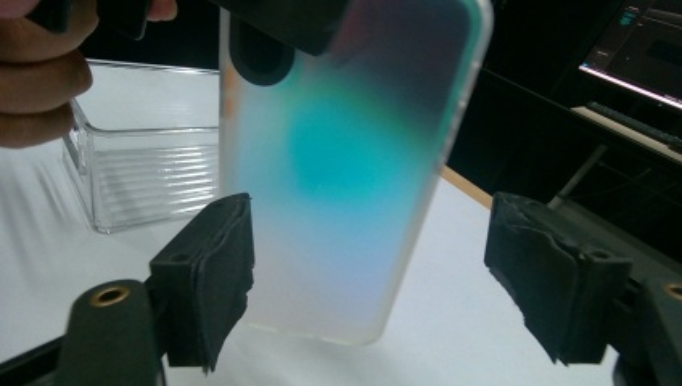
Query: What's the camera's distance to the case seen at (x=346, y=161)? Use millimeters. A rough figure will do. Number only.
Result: 109
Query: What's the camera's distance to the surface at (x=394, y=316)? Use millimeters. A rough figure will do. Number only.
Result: 242
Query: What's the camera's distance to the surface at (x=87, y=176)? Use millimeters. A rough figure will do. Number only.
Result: 203
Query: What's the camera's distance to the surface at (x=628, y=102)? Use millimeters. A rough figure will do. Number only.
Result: 1295
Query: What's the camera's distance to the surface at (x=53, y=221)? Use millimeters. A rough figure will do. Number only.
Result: 209
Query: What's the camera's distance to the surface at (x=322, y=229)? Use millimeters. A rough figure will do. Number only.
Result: 125
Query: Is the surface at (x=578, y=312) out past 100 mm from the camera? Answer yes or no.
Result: No
